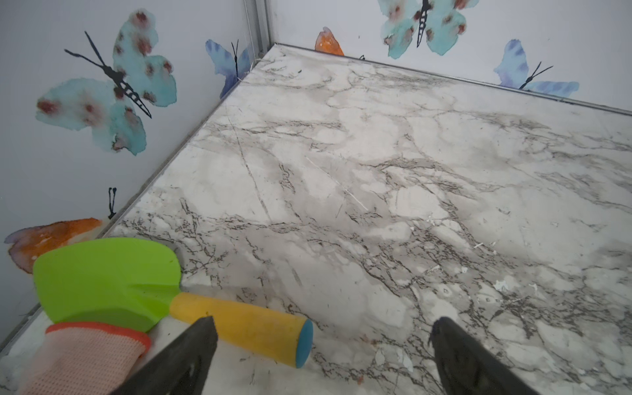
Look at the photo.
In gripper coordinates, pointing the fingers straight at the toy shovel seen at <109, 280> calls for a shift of 16.4 centimetres left and 4.2 centimetres down.
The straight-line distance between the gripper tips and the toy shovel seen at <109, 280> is 18.2 centimetres.
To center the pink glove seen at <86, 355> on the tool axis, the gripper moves 15.0 centimetres left and 5.8 centimetres down.
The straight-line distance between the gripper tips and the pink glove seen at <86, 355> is 16.2 centimetres.
